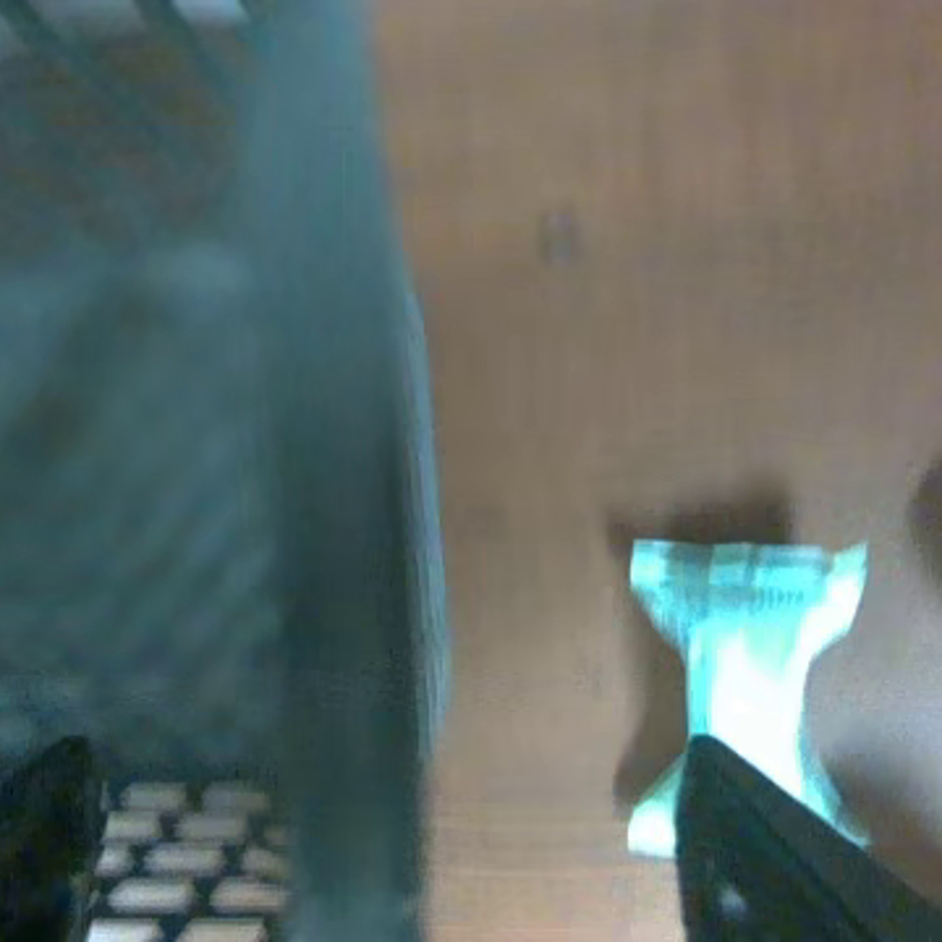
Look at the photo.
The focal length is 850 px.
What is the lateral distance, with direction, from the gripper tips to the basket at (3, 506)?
176 millimetres left

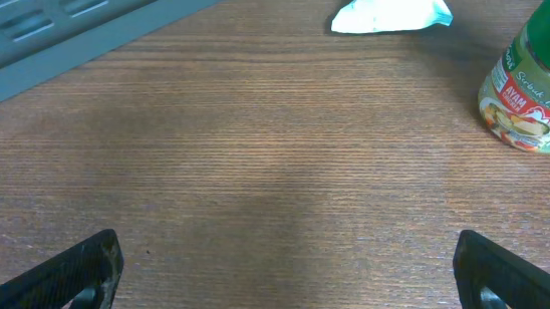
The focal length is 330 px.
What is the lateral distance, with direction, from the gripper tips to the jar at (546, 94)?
129 millimetres right

